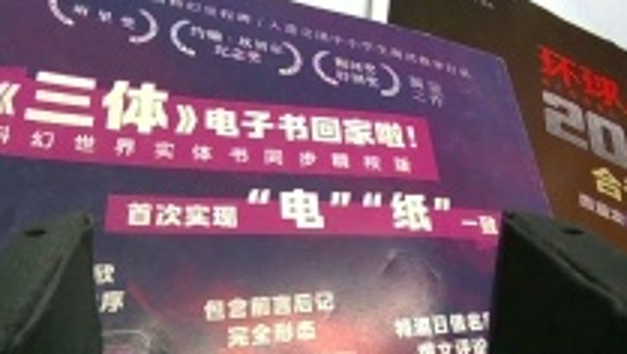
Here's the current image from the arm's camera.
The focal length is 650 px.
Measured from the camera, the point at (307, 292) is 15.5 centimetres away.
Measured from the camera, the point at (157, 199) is 15.3 centimetres away.
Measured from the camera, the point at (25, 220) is 13.5 centimetres away.
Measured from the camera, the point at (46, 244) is 8.1 centimetres away.
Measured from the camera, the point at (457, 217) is 18.9 centimetres away.
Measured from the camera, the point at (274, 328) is 14.6 centimetres away.
